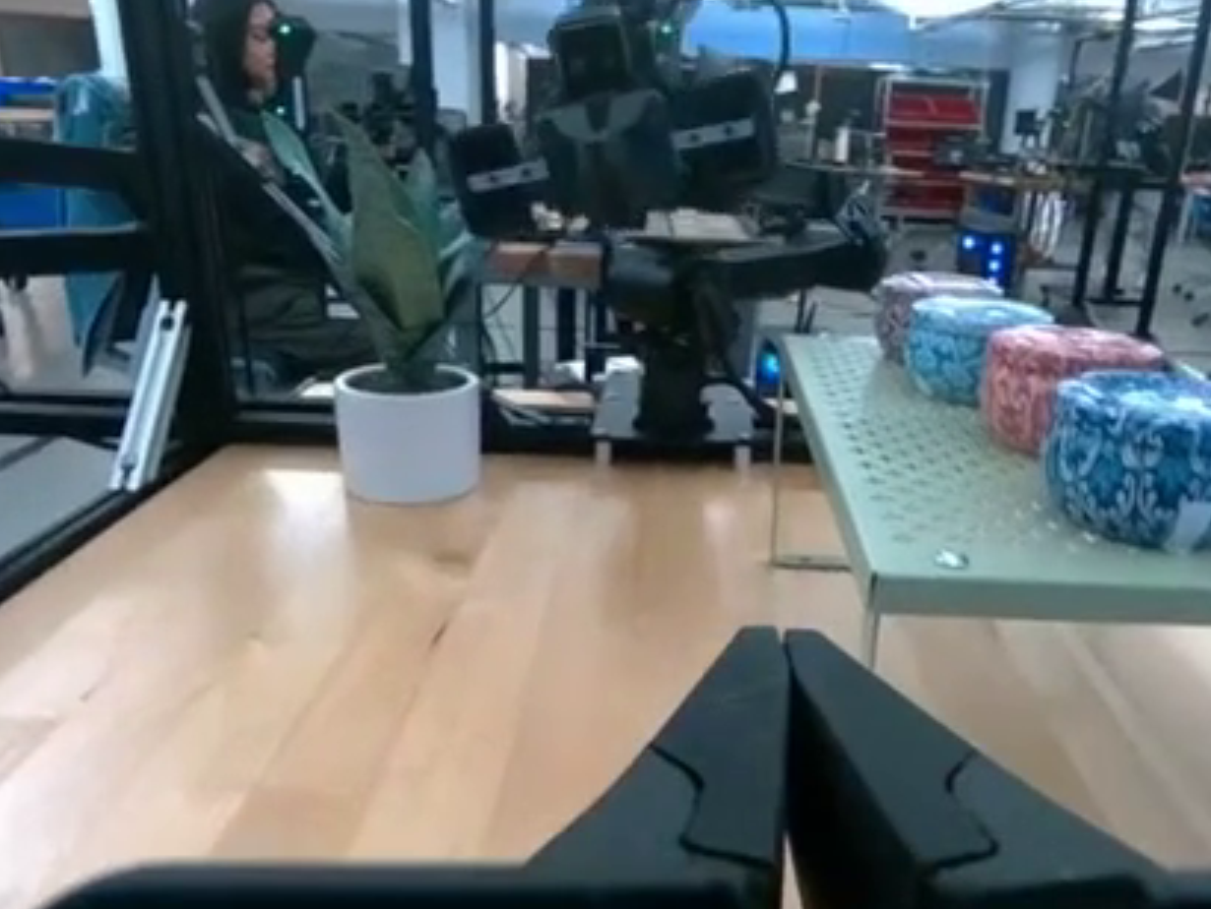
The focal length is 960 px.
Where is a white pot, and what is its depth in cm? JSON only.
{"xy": [403, 435], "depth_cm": 60.7}
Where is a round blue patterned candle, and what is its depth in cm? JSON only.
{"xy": [1159, 450], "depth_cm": 25.5}
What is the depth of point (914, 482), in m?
0.315
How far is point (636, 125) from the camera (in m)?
0.537
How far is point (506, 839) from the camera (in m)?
0.344
